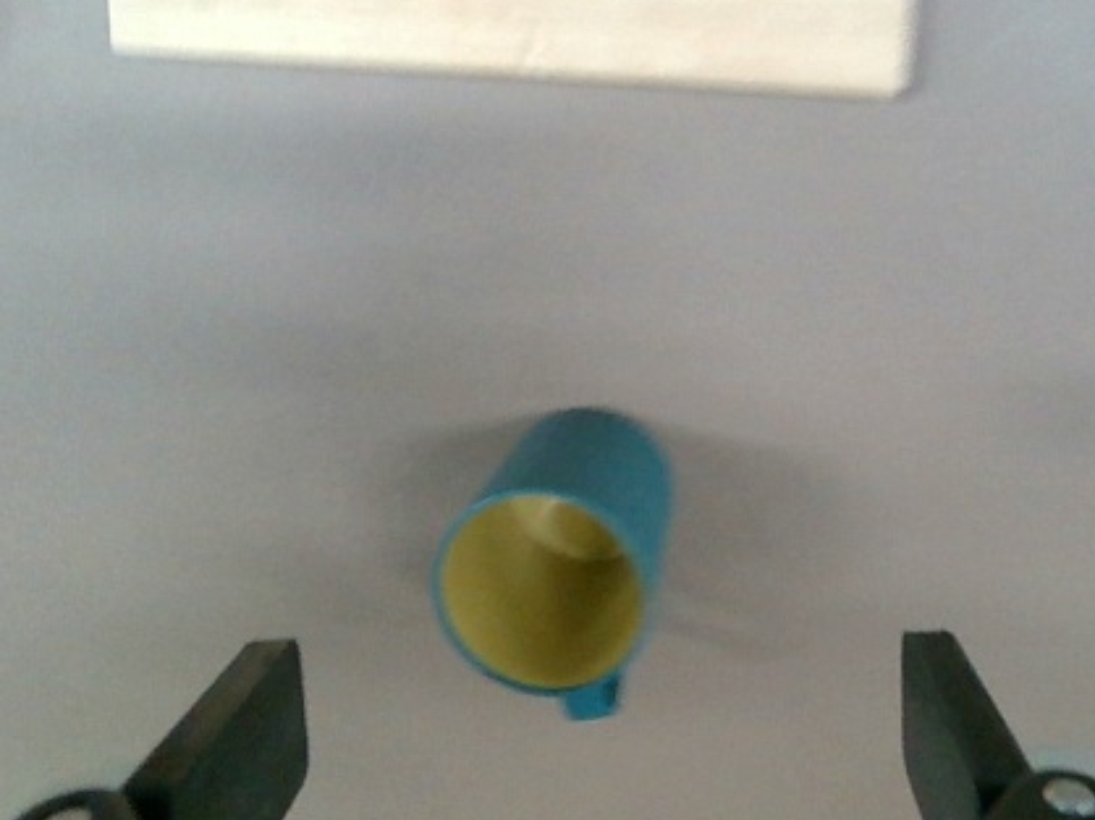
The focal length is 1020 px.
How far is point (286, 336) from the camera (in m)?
0.451
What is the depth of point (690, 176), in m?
0.417
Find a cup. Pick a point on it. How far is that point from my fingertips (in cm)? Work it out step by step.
Where the fingertips would meet: pixel (610, 648), depth ≈ 16.4 cm
Cup: pixel (595, 674), depth ≈ 37.8 cm
Ahead = object depth - fingertip depth = 37.8 - 16.4 = 21.4 cm
Right of the fingertips ≈ -2.0 cm
Down from the fingertips ≈ 8.8 cm
Total distance = sqrt(ahead^2 + right^2 + down^2) = sqrt(21.4^2 + (-2.0)^2 + 8.8^2) = 23.2 cm
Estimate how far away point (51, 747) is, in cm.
52.2
